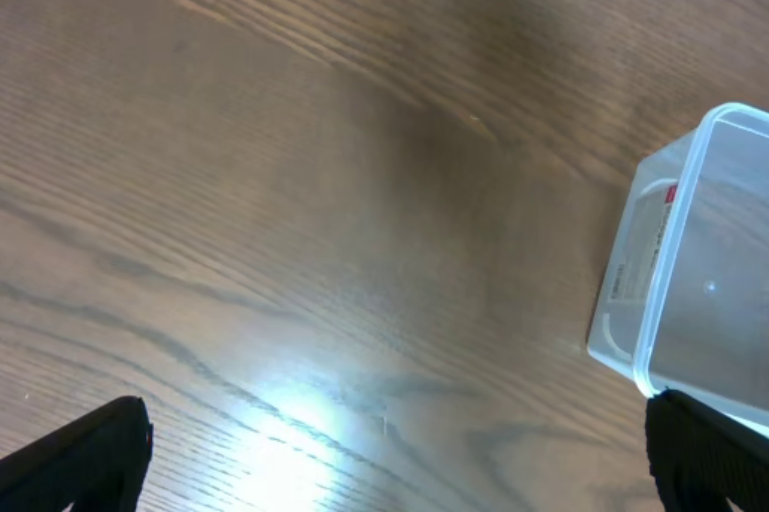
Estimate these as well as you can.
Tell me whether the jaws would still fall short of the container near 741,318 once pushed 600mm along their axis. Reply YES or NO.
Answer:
NO
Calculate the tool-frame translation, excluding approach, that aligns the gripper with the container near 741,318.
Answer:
0.260m to the right and 0.149m down
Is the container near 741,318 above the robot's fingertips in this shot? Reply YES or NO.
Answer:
YES
